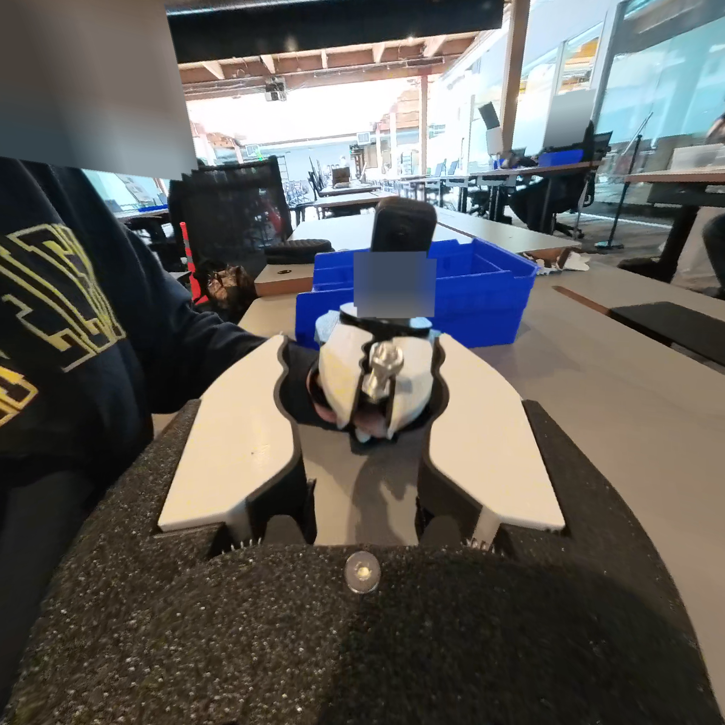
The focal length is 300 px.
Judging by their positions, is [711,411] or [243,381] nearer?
[243,381]

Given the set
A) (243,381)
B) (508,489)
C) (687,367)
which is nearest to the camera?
(508,489)

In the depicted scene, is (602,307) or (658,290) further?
(658,290)

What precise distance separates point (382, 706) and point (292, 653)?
0.041ft

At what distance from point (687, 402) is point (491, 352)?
181 mm

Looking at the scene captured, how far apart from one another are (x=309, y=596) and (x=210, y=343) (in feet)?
1.080

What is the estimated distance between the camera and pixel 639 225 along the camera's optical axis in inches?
151.29

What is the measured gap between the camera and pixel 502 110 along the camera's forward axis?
14.274 feet

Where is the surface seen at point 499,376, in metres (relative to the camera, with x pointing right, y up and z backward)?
(0.044, -0.005, -0.098)

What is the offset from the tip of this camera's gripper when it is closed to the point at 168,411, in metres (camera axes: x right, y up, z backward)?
(-0.223, -0.067, -0.207)

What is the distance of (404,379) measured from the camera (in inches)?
6.00

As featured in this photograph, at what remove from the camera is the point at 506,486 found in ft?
0.215

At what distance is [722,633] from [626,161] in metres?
5.810

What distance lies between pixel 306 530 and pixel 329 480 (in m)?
0.042

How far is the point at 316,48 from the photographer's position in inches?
155.85

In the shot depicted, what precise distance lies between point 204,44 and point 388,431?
5786mm

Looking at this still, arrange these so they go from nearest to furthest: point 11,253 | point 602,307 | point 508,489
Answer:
point 508,489, point 11,253, point 602,307

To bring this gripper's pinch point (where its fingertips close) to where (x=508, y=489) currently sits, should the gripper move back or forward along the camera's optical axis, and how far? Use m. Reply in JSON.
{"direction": "back", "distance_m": 0.078}

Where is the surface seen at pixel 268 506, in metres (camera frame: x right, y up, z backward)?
(-0.020, -0.031, -0.066)

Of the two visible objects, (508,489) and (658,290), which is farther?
(658,290)

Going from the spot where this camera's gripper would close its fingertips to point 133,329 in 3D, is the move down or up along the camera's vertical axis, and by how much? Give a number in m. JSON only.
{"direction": "up", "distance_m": 0.021}

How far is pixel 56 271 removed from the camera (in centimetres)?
19.8

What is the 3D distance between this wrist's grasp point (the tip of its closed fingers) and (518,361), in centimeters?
29.7

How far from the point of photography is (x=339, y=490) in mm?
241

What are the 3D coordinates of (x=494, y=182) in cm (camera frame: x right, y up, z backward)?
(139.2, 190.0, -321.8)

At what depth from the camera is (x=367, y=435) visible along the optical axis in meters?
0.255

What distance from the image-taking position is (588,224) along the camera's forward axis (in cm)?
414.3
